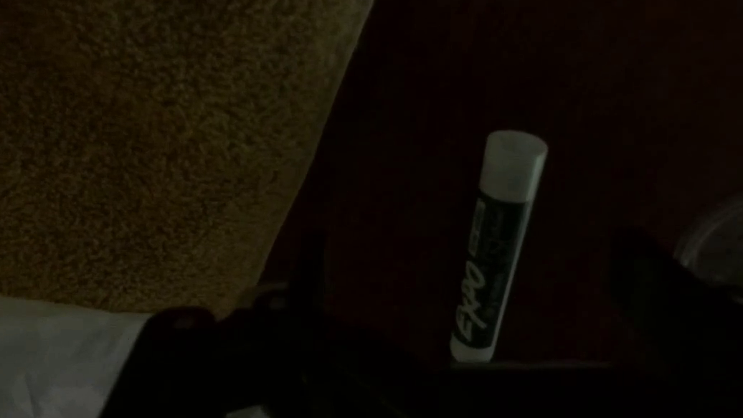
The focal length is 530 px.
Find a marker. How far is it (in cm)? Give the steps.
Position in the image: (515, 149)
Edges: (468, 242), (519, 252)
Span in pixels = sqrt((519 - 468)^2 + (252 - 242)^2) = 52 px
Physical span ≈ 1.7 cm
Depth = focal length * physical span / span in pixels = 530 * 1.7 / 52 = 17.3 cm
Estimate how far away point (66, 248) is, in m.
0.165
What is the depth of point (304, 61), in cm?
14.5
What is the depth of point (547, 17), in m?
0.150
